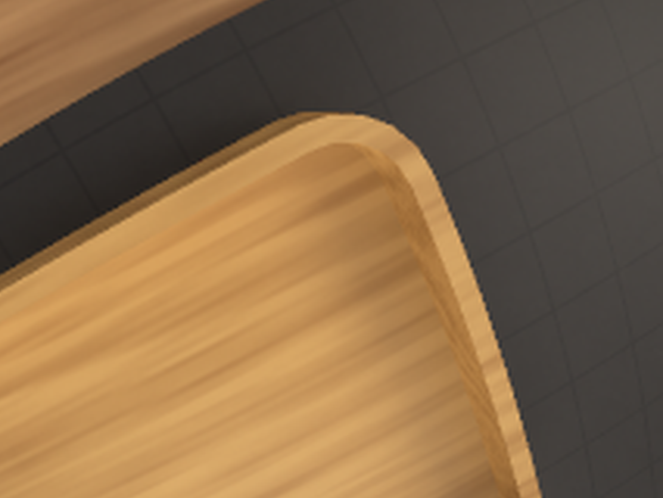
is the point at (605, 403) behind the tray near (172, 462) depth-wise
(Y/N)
Y

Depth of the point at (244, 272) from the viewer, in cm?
It's roughly 14.6 centimetres from the lens.

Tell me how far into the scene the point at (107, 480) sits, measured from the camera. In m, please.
Maybe 0.148 metres.

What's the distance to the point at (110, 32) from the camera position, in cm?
About 13.4 centimetres from the camera.

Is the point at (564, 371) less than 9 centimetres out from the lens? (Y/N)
N

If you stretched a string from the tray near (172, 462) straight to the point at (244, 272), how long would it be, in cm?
Just about 4.7 centimetres.

